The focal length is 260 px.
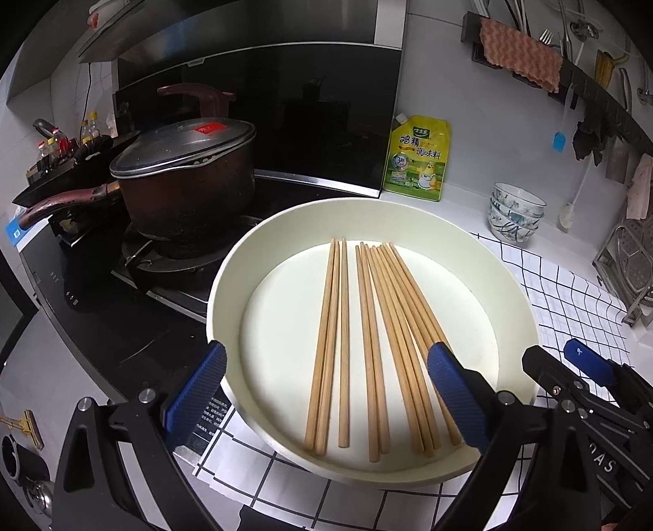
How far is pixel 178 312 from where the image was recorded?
25.2cm

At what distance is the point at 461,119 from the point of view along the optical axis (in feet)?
1.329

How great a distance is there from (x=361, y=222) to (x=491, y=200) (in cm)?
30.4

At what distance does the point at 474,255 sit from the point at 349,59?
0.382 m

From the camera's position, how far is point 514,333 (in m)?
0.197

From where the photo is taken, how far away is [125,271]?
290 millimetres

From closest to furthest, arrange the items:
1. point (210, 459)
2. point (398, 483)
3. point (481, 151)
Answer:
point (398, 483)
point (210, 459)
point (481, 151)

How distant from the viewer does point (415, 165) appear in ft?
1.562

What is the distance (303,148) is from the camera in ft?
1.582

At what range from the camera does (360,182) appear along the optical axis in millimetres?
494

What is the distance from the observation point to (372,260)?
11.79 inches

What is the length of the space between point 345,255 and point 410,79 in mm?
402

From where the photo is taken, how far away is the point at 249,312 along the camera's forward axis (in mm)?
235

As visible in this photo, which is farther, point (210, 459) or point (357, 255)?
point (357, 255)

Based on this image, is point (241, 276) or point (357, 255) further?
point (357, 255)

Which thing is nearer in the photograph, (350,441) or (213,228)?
(350,441)

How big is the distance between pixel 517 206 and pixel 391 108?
28.5cm

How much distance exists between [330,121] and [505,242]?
0.412 m

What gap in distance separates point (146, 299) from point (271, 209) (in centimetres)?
20.4

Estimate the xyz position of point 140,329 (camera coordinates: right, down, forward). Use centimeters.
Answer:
(-21.4, 7.2, 22.8)

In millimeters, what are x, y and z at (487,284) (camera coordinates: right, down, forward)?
(185, 20, 250)

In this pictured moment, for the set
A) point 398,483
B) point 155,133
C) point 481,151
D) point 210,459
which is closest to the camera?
point 398,483

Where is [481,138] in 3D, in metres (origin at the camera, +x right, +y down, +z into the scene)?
(0.324, -0.269, 0.411)
